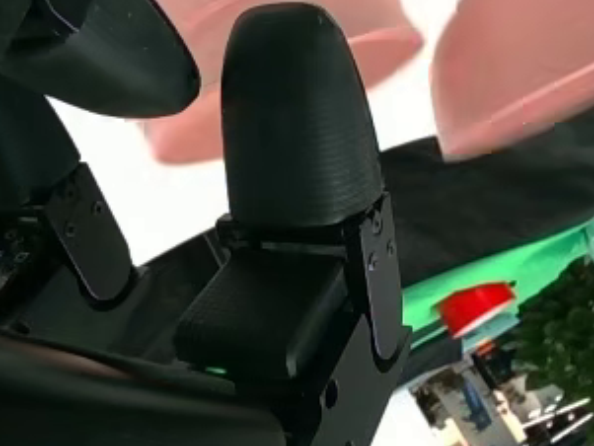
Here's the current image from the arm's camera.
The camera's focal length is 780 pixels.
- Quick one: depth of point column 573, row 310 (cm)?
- About 403.2 cm.
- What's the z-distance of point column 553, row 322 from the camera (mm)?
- About 4057 mm.
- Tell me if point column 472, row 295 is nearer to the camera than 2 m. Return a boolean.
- True
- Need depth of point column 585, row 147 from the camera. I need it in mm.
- About 1032 mm.
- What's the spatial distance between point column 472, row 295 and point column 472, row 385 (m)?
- About 4.690 m.
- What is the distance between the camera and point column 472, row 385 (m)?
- About 5.473 m.
